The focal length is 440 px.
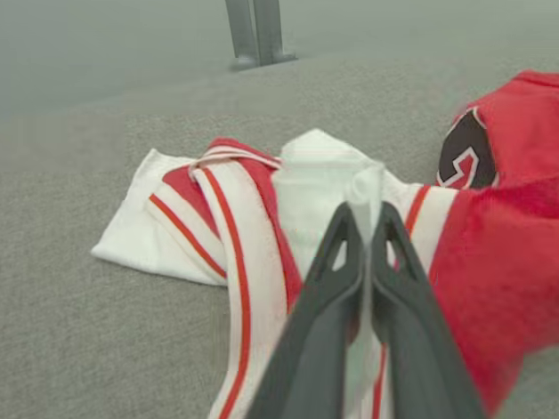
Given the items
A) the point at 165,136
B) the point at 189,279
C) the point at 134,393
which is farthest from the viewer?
the point at 165,136

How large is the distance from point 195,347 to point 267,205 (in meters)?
0.067

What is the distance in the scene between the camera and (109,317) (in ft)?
0.676

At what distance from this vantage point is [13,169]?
29.4cm

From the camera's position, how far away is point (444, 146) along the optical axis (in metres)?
0.226

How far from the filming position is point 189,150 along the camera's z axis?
0.949 ft

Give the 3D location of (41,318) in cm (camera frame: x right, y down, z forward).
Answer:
(-10.4, 4.8, 21.0)

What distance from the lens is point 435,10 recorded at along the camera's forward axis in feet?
2.328

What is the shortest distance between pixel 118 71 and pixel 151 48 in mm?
55

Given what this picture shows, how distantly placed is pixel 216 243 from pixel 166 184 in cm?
5.3

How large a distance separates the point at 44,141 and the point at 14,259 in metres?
0.110

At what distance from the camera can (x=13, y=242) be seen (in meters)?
0.245

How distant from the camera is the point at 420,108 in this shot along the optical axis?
0.993 ft

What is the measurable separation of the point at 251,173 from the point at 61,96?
51.6cm

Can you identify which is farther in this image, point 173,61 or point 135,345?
point 173,61

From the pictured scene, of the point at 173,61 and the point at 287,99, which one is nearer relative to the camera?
the point at 287,99

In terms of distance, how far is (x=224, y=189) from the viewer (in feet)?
0.688

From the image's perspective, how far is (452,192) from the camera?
0.151 meters

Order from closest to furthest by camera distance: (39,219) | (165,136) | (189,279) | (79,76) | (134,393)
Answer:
(134,393), (189,279), (39,219), (165,136), (79,76)

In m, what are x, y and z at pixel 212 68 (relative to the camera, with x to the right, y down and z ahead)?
(-0.098, -0.211, 0.662)

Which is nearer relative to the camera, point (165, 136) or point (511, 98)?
point (511, 98)

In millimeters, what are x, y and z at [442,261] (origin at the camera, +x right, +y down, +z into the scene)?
(56, 18, 143)

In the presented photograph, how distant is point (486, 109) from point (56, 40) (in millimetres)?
561
